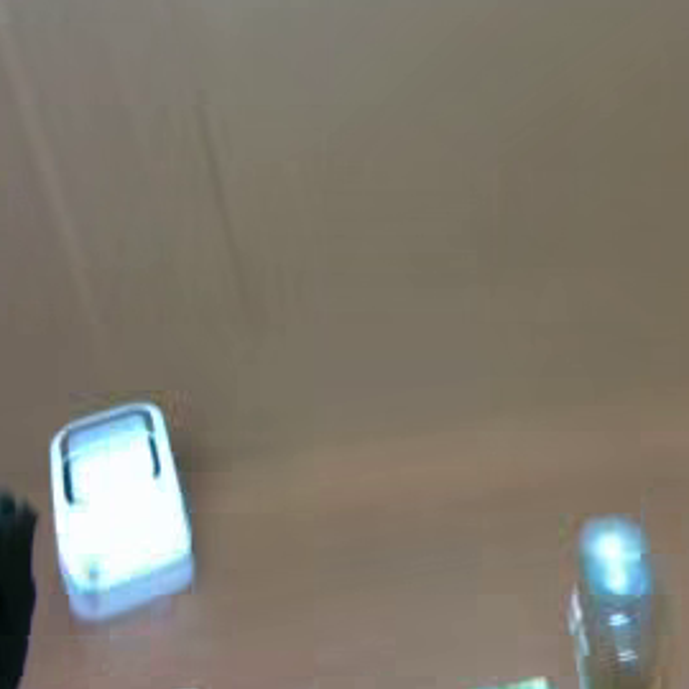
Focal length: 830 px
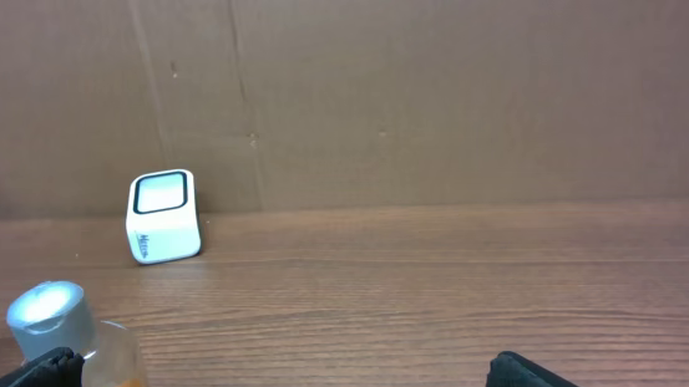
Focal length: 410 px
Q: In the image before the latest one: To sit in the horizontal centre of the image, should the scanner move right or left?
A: right
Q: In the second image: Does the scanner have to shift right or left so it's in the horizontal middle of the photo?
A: right
